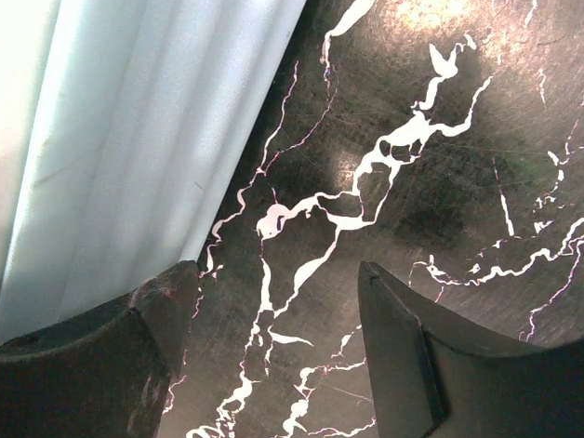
Please compare point x=400, y=35 and point x=55, y=156 and say which is nearer to the camera.
Point x=55, y=156.
What's the z-distance of point x=532, y=212 from the camera? Report lengths in centimeters.
15.1 cm.
please estimate depth for point x=350, y=216
Report lengths in centimeters.
17.4 cm.
I'd like to know the distance between point x=400, y=35 and point x=350, y=216. Report lengths in centimeters.
7.3 cm.
If I'm looking through this camera, how far away is point x=349, y=98? Report lengths in centimeters.
15.7 cm.
Judge whether point x=576, y=238 lies more than 6 cm away from the camera. Return a boolean.
True
distance from camera to point x=418, y=259? Report lengths in centimeters.
17.2 cm.
